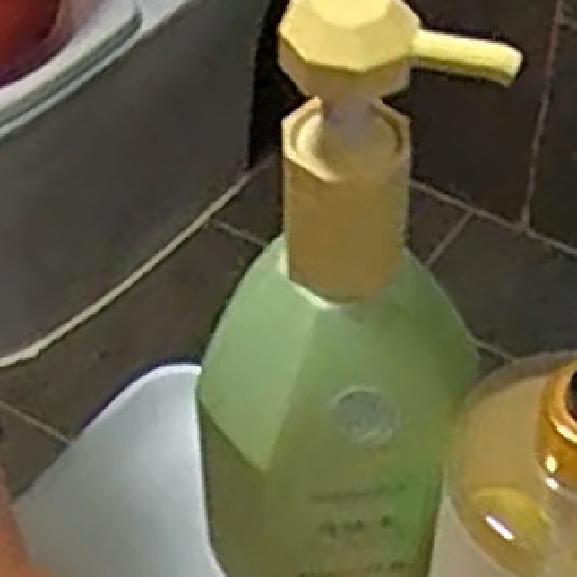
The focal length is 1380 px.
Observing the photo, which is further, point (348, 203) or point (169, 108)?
point (169, 108)

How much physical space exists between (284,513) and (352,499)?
0.97 inches

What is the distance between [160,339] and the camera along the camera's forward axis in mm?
1565

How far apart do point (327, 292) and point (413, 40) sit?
80 millimetres

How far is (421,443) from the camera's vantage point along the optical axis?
0.384 metres

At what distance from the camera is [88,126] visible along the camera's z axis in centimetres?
186.0

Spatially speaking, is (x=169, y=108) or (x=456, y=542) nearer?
(x=456, y=542)

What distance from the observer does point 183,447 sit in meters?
0.580

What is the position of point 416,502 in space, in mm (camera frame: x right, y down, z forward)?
(39, 65, 417)

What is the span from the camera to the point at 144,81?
1.979 m

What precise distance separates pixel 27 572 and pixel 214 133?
161.5 centimetres

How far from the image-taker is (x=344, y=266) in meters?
0.371

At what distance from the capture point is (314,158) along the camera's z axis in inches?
13.81

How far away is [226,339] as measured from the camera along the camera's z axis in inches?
15.87

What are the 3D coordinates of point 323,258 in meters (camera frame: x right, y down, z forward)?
(0.009, -0.008, 0.371)

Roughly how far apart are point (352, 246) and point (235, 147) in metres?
1.643

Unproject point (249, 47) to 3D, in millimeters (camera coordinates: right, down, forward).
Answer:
(-53, -333, 1961)

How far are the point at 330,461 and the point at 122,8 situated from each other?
49.42 inches

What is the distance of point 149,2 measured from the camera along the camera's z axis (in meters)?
1.590

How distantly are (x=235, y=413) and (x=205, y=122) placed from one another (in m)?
1.614
